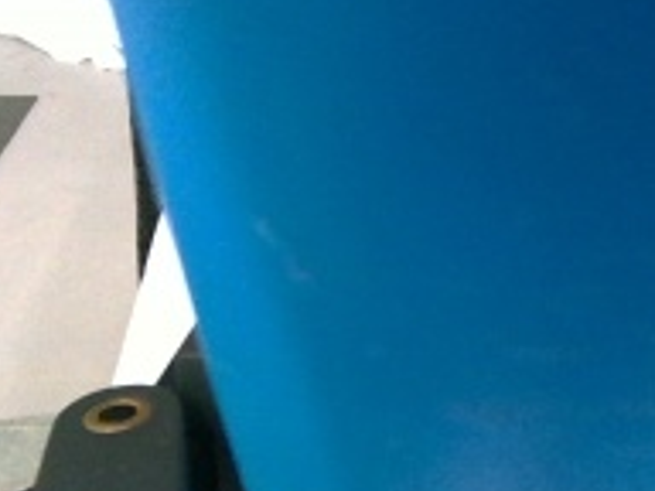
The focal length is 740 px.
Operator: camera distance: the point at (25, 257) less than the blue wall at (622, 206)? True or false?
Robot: false
